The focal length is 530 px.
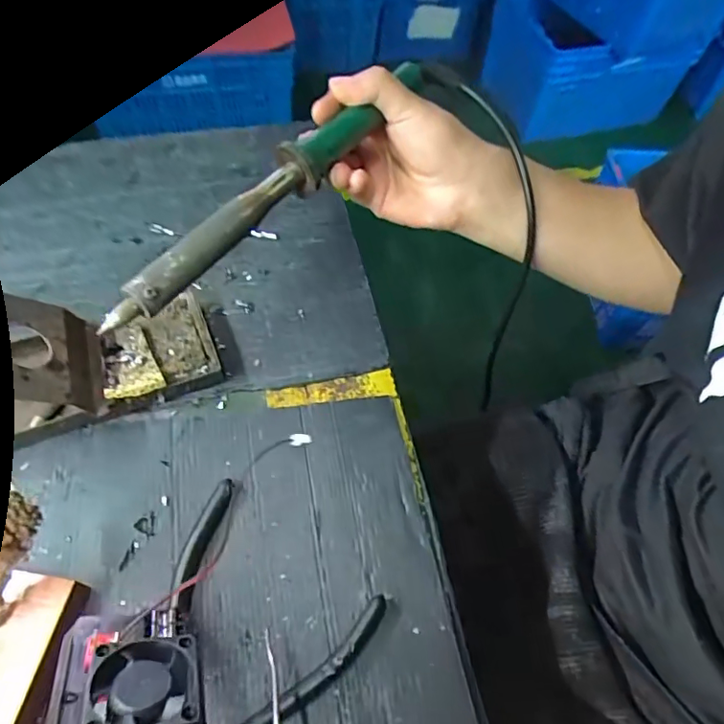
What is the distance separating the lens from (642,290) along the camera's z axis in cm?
41.6

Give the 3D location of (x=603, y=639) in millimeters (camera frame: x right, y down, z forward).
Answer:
(152, 175, 336)

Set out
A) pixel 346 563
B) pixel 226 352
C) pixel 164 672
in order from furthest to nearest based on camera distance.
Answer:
pixel 226 352 → pixel 346 563 → pixel 164 672

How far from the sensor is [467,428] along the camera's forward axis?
46.3 cm

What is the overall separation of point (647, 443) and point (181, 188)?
42.6 centimetres

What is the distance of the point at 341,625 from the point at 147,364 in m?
0.20

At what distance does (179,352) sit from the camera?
1.192 feet

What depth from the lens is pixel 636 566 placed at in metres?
0.34

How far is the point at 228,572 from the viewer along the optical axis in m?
0.30

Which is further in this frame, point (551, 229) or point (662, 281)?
point (662, 281)

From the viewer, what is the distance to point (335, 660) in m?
0.27

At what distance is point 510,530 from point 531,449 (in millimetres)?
65

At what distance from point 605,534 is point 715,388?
140 mm

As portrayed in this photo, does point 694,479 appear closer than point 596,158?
Yes

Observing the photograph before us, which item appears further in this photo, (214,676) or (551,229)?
(551,229)

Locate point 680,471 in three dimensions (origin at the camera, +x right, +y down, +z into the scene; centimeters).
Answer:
(20.8, 7.2, 34.9)

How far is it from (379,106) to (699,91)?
5.696 ft

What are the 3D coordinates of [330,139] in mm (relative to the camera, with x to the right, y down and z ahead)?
(-19, -136, 325)

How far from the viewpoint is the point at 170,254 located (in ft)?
0.89

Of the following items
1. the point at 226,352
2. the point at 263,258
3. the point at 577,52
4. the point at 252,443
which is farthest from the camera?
the point at 577,52

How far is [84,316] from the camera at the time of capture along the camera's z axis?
39.7 cm

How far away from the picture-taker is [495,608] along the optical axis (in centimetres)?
39.2

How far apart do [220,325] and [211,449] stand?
10.0cm
